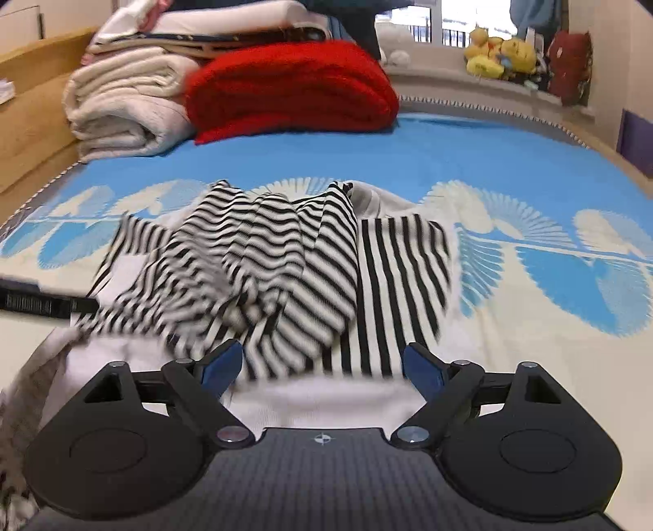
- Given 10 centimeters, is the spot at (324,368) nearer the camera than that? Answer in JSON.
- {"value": false}
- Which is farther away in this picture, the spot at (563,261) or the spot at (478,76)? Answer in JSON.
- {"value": "spot at (478,76)"}
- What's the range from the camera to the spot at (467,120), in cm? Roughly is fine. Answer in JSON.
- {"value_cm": 78}
